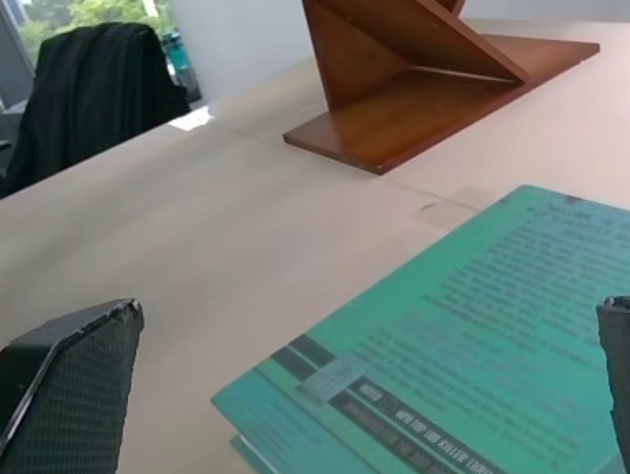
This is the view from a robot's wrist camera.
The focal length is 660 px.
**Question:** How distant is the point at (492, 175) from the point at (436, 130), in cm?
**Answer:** 9 centimetres

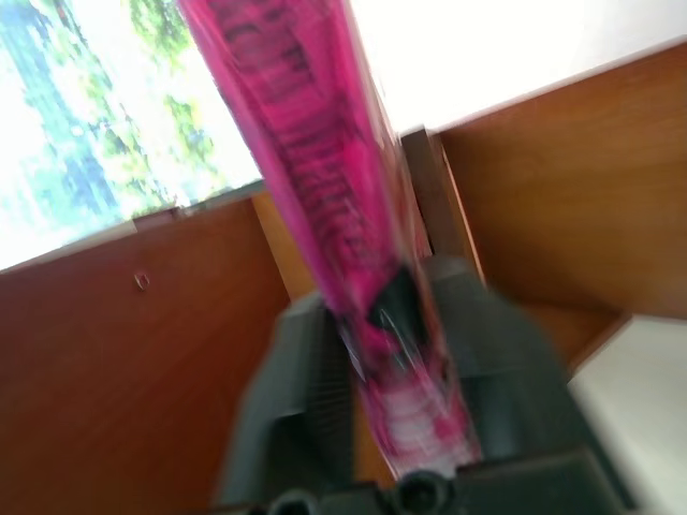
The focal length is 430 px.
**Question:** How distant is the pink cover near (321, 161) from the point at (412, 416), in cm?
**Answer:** 5 centimetres

